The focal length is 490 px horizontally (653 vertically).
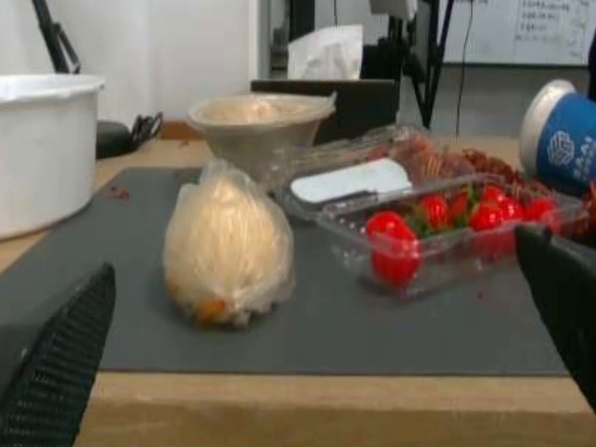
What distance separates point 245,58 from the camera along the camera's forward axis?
0.80 metres

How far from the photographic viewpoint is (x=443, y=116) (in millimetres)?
2830

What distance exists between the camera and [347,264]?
0.35 metres

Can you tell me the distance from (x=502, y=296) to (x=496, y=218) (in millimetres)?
65

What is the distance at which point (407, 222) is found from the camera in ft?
1.30

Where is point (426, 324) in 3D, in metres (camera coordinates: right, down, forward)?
(0.075, 0.045, 0.290)

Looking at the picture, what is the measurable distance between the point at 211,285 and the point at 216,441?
6.8cm

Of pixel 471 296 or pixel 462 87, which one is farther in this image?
pixel 462 87

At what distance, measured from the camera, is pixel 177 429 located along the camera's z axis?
0.740ft

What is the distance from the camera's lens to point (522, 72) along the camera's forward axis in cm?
281.1

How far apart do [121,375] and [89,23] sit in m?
0.71

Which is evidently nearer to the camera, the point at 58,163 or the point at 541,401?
the point at 541,401

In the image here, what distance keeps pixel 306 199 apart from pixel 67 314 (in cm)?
33.4

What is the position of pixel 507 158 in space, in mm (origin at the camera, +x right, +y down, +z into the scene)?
(312, -74, 741)

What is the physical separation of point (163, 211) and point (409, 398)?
0.31 m

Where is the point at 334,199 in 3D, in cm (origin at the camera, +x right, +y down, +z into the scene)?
(3.2, -1.6, 43.2)

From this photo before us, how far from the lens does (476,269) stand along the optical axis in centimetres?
34.5

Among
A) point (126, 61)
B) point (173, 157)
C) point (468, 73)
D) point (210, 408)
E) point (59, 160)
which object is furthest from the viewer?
point (468, 73)

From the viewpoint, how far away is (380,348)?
26.7 cm

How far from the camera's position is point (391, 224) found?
0.36 m

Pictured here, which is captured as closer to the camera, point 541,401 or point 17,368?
point 17,368

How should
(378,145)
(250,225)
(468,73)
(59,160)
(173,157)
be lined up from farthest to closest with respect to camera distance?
(468,73) > (173,157) > (378,145) > (59,160) > (250,225)

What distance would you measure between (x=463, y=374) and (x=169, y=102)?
2.183 ft
